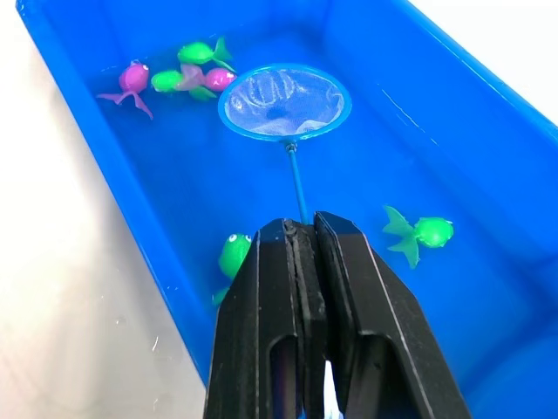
Checking: how far is point (48, 179) from my camera right now? 207 mm or so.
Checking: how far is point (115, 304) from my camera right now? 178 mm or so.
Checking: how far is point (404, 234) from my camera right now? 195 mm or so.
Checking: how far is point (168, 162) from my camera right now? 208 mm or so.
Checking: how far is point (433, 60) from my camera right now? 194 mm or so.
